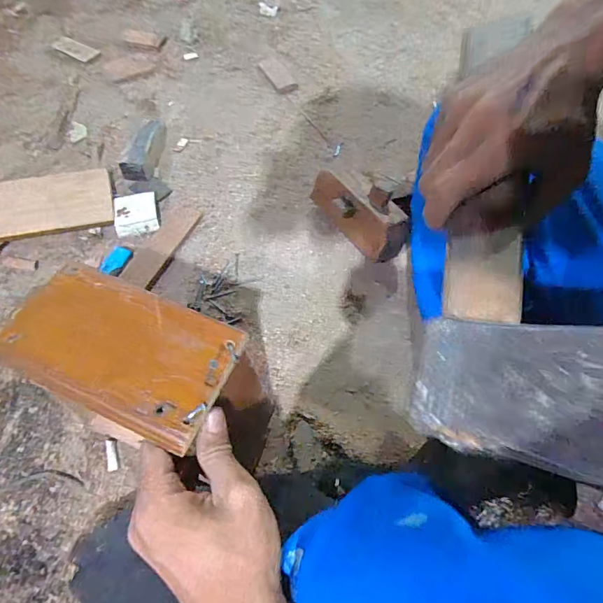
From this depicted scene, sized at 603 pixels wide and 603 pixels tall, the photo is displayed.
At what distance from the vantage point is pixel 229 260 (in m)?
0.538

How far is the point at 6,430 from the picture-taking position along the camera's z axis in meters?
0.428

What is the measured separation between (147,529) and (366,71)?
30.50 inches

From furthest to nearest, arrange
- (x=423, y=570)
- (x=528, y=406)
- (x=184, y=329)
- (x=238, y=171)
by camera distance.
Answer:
1. (x=238, y=171)
2. (x=184, y=329)
3. (x=528, y=406)
4. (x=423, y=570)

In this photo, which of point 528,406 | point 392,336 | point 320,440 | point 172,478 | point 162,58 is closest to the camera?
point 528,406

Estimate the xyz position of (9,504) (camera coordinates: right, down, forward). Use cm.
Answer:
(-27.5, 19.1, 39.7)

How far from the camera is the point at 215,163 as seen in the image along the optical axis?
2.044ft

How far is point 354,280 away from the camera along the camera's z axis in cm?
52.8

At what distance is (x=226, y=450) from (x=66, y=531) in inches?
9.37

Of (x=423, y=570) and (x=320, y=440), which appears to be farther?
(x=320, y=440)

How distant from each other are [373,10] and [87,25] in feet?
1.811

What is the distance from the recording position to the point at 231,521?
0.767 ft

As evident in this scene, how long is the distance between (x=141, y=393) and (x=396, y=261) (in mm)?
368

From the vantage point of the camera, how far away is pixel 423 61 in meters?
0.769

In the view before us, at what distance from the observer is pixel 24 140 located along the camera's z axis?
63.6cm

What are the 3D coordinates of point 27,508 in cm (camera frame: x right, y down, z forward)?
(-25.7, 19.5, 39.6)

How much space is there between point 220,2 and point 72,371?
0.884 metres

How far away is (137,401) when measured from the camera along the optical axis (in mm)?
268

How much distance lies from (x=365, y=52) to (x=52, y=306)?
0.725m

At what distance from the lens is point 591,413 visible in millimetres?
183

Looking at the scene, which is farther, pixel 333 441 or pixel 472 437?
pixel 333 441

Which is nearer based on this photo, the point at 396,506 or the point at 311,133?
the point at 396,506

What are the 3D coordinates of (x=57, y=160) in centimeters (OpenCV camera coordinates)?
(-35.6, -20.5, 61.5)
